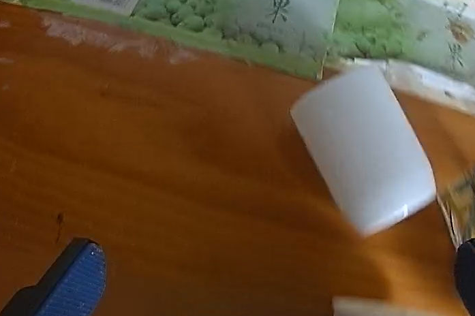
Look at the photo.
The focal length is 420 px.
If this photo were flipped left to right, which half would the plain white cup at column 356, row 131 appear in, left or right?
left
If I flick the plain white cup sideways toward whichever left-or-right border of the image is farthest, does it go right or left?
left
